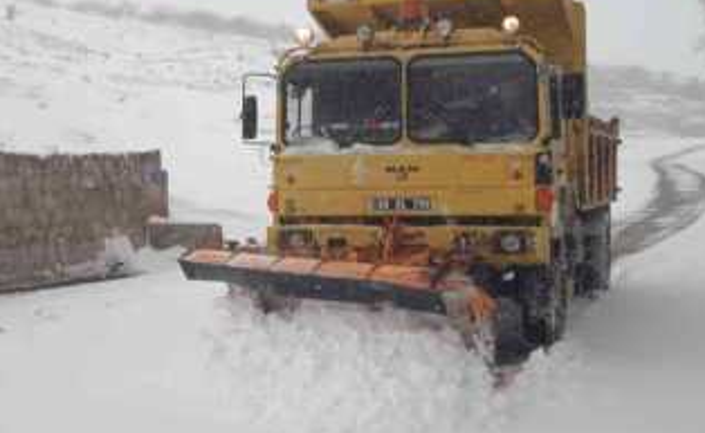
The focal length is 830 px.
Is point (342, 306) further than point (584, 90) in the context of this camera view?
No

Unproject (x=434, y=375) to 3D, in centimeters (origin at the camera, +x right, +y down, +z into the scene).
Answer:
(54, 106, 564)

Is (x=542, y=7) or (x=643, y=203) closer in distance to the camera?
(x=542, y=7)

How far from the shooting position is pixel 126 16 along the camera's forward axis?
56374 mm

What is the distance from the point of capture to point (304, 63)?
7.36m

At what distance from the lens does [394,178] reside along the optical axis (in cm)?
689

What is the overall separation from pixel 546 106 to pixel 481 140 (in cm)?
59

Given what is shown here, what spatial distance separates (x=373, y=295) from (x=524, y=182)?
1.75 meters

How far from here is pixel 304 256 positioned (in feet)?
21.9

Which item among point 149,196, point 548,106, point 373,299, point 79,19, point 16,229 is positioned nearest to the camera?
point 373,299

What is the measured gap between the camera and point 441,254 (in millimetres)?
6742

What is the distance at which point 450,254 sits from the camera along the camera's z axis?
669cm

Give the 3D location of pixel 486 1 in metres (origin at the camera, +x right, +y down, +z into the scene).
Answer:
(1.26, -2.04, 7.84)

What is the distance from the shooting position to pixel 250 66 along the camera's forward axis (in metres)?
45.0

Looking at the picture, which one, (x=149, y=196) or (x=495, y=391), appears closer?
(x=495, y=391)

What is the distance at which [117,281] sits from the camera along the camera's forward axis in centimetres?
1141

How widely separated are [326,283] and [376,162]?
1.48m

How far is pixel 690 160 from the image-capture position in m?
46.4

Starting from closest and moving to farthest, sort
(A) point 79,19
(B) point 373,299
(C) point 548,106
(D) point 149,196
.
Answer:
(B) point 373,299
(C) point 548,106
(D) point 149,196
(A) point 79,19

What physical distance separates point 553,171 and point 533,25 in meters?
2.23

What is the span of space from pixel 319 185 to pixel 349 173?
0.95 feet

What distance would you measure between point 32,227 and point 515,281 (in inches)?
273

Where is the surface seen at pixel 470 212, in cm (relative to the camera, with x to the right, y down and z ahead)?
(94, -4, 678)
